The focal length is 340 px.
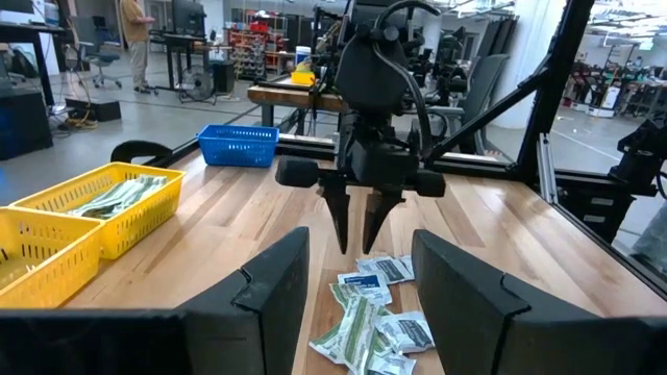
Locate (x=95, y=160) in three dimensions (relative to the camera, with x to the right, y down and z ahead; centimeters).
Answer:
(-190.8, -24.4, 266.2)

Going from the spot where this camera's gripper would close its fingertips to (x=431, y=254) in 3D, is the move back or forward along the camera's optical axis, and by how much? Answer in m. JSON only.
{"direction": "back", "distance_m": 0.020}

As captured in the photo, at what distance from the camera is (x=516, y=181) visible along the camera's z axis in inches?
29.42

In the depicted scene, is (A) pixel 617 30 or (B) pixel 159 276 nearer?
(B) pixel 159 276

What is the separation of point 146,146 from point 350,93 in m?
0.488

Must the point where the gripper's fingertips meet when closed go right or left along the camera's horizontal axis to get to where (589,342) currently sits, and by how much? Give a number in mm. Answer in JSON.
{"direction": "right", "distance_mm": 22}

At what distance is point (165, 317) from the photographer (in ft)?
0.115

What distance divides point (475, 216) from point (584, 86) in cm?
438.8

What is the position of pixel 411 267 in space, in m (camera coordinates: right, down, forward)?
(0.091, 0.091, 0.408)

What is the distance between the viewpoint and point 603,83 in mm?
3765

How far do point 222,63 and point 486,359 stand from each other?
4346mm

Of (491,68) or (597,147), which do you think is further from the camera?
(597,147)

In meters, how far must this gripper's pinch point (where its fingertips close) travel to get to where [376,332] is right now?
0.228

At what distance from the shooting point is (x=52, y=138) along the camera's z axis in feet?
9.983

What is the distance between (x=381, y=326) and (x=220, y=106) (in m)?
4.092

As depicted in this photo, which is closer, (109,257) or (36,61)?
(109,257)

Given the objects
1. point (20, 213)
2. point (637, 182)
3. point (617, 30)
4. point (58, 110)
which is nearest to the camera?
point (20, 213)

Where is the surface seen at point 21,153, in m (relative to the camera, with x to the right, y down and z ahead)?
(-2.558, -0.310, 2.727)

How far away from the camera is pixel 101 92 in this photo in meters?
3.883

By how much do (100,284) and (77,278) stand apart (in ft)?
0.077

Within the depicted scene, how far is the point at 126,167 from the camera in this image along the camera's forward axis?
47.8 centimetres

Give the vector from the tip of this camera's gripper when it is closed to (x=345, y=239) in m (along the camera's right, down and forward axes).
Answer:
(0.001, 0.035, 0.279)

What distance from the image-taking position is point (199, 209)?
499 millimetres

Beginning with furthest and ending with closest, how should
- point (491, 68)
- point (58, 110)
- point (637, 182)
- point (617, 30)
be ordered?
1. point (617, 30)
2. point (58, 110)
3. point (491, 68)
4. point (637, 182)

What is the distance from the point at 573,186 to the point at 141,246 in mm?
822

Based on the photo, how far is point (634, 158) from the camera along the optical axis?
0.705 meters

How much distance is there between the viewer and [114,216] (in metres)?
0.354
